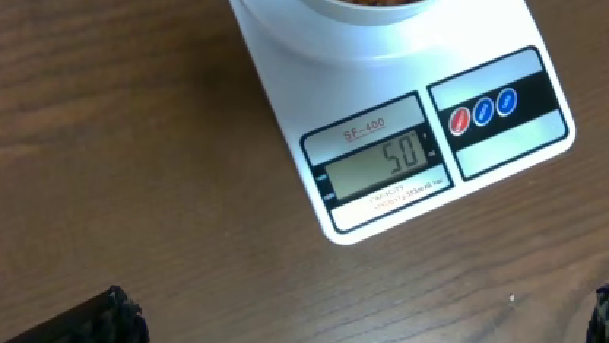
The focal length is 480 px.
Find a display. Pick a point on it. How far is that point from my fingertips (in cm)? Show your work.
Where the fingertips would meet: pixel (364, 326), depth ≈ 9.5 cm
Display: pixel (396, 156), depth ≈ 25.1 cm
Ahead = object depth - fingertip depth = 25.1 - 9.5 = 15.6 cm
Right of the fingertips ≈ 1.5 cm
Down from the fingertips ≈ -3.5 cm
Straight-line distance = √(ahead² + right² + down²) = √(15.6² + 1.5² + (-3.5)²) = 16.1 cm
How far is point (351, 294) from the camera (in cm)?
25.7
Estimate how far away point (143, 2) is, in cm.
26.9
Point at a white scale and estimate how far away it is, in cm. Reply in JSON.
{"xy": [418, 104], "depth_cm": 25.3}
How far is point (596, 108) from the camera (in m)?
0.28
